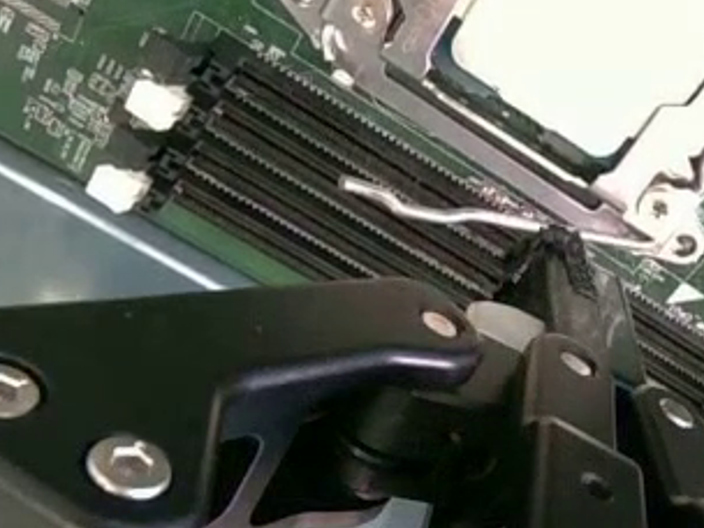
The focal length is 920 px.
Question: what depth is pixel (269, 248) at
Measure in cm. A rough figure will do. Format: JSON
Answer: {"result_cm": 21}

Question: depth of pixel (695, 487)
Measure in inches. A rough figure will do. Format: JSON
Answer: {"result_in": 4}

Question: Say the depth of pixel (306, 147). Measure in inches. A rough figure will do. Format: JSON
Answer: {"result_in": 8}

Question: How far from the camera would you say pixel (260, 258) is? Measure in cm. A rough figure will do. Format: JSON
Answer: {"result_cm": 21}

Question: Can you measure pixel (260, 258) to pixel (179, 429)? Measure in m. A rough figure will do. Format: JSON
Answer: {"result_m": 0.13}

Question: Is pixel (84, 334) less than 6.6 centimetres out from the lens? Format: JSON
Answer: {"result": false}

